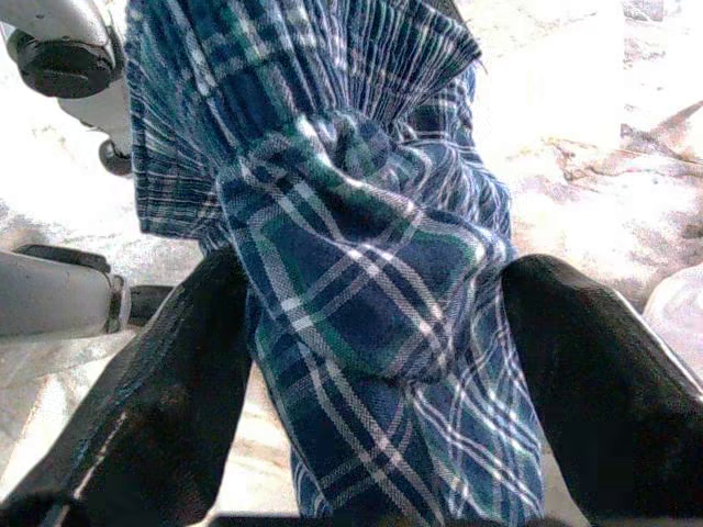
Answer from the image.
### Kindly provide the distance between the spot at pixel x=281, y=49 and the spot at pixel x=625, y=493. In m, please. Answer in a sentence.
The direct distance between the spot at pixel x=281, y=49 and the spot at pixel x=625, y=493 works out to 0.084 meters.

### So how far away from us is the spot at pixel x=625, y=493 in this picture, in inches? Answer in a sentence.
From where the picture was taken, the spot at pixel x=625, y=493 is about 2.5 inches away.

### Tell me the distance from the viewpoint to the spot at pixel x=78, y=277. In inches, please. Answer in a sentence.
In this image, the depth of the spot at pixel x=78, y=277 is roughly 15.8 inches.

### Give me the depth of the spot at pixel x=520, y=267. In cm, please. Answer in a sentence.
The spot at pixel x=520, y=267 sits 9.8 centimeters from the camera.

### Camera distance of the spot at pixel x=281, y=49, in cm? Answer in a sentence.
The depth of the spot at pixel x=281, y=49 is 7.2 centimeters.

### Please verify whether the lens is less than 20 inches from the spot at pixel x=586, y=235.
no

